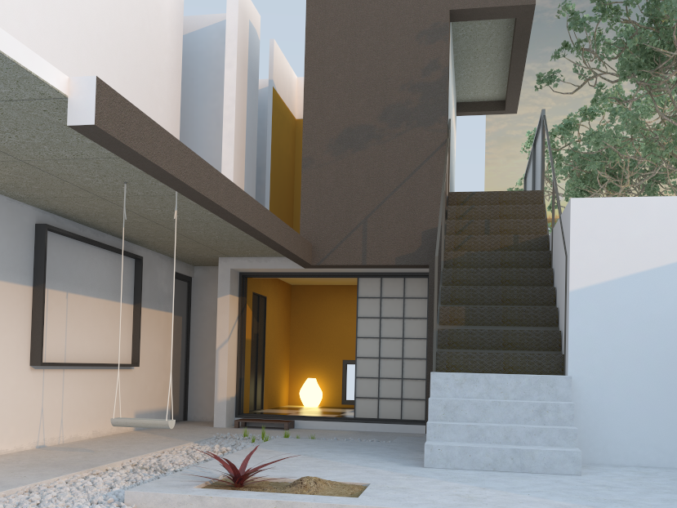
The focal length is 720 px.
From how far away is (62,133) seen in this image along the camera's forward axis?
4.47m

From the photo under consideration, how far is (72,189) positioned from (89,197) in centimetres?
28

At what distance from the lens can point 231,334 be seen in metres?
9.29

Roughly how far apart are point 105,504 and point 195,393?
5924mm

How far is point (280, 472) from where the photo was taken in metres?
4.95

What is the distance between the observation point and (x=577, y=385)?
5995 mm

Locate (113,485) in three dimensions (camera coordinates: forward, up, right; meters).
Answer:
(4.66, -1.54, -1.51)

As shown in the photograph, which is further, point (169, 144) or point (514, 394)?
point (514, 394)

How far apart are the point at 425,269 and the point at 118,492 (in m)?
5.30

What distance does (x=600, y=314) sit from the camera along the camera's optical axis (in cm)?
606

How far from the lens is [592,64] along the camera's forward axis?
20.5 meters

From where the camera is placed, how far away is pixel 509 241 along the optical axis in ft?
26.0

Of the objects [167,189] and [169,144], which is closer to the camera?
[169,144]

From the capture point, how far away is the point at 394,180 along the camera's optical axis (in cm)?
877

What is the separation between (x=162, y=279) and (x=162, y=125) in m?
1.94

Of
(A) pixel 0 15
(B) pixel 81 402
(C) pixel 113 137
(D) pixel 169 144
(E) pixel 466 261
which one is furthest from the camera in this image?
(E) pixel 466 261

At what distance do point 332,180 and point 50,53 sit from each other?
134 inches

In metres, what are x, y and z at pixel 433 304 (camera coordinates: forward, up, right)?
(8.45, -0.59, 1.11)

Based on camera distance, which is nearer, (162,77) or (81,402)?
(81,402)

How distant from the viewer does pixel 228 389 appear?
9.12 meters

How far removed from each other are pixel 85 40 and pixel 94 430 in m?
3.98

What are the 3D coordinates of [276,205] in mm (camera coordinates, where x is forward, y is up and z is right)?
(11520, 751, -977)

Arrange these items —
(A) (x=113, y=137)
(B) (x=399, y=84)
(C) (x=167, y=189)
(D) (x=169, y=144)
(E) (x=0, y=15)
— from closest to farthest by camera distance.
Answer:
(A) (x=113, y=137), (D) (x=169, y=144), (C) (x=167, y=189), (E) (x=0, y=15), (B) (x=399, y=84)
